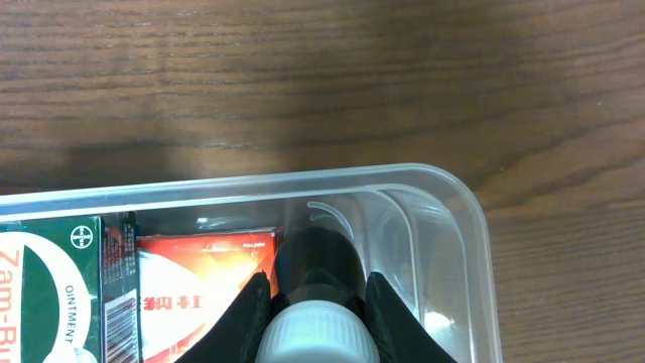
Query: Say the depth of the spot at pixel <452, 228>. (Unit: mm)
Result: I'd estimate 187 mm.
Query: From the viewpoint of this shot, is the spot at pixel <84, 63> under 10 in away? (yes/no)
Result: Yes
